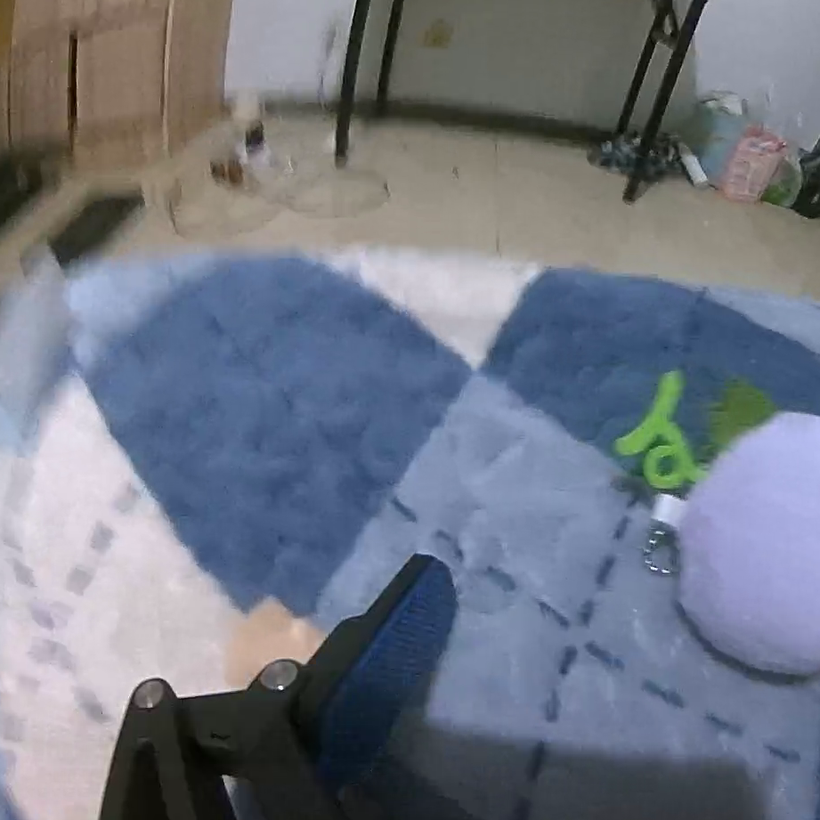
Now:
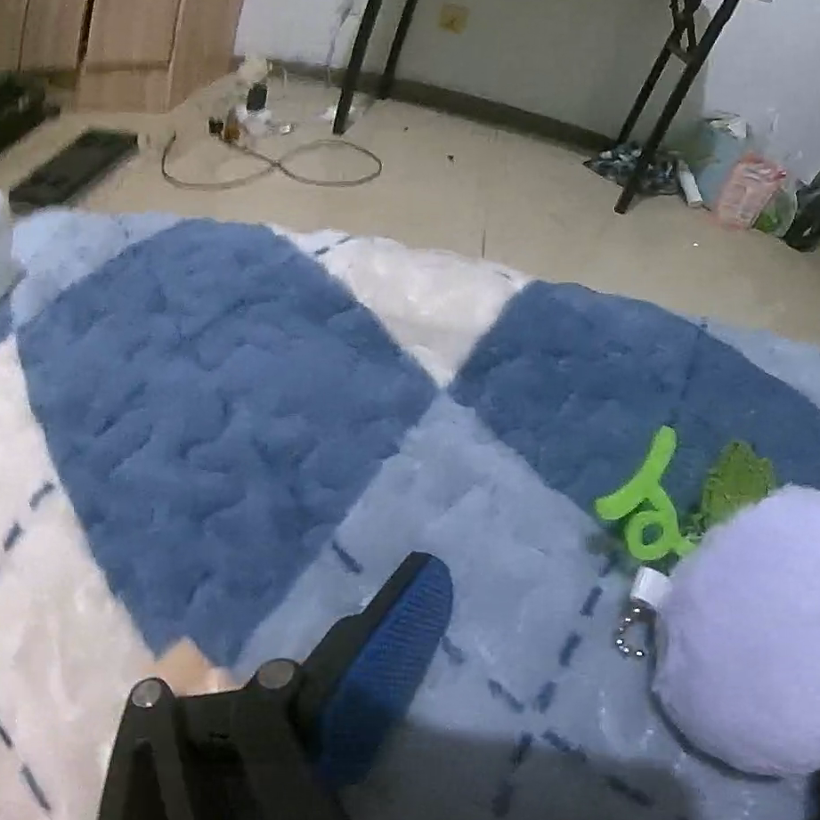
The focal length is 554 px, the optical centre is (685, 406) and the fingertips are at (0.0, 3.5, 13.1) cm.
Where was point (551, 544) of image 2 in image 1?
[582, 485]
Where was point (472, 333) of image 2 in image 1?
[495, 319]
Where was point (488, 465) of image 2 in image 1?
[522, 425]
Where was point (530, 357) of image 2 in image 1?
[548, 333]
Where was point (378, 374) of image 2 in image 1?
[419, 361]
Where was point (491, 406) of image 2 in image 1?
[520, 378]
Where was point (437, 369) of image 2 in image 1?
[469, 352]
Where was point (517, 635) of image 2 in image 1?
[558, 563]
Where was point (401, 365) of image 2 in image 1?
[437, 352]
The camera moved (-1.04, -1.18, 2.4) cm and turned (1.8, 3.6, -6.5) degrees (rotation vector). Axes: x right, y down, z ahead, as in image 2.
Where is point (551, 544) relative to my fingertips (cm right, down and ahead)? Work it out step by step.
In image 1: (582, 485)
Lens distortion: too large to triangulate
Estimated depth ≈ 14.1 cm
Right of the camera ≈ -3.6 cm
Down from the camera ≈ 3.7 cm
From the fingertips = (right, down, depth) - fingertips = (-3.6, 3.7, 14.1) - (0.0, 3.5, 13.1) = (-3.6, 0.2, 1.0) cm
Would closing now pinch that exact spot? maybe
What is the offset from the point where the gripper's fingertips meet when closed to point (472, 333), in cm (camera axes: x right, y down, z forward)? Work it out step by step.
In image 1: (495, 319)
Lens distortion: too large to triangulate
Estimated depth ≈ 16.4 cm
Right of the camera ≈ -6.7 cm
Down from the camera ≈ -2.3 cm
From the fingertips = (right, down, depth) - fingertips = (-6.7, -2.3, 16.4) - (0.0, 3.5, 13.1) = (-6.7, -5.8, 3.3) cm
Would closing now pinch that exact spot? no
